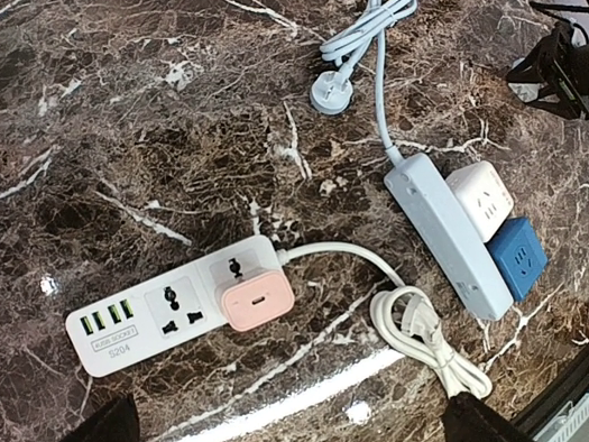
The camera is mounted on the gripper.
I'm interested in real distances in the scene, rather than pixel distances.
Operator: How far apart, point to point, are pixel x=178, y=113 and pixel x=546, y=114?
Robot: 0.487 m
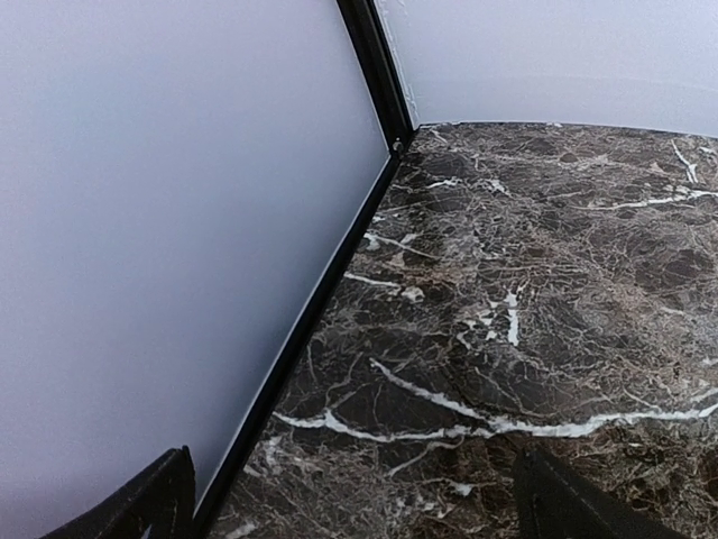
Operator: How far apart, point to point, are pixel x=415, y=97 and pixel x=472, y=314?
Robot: 0.310 m
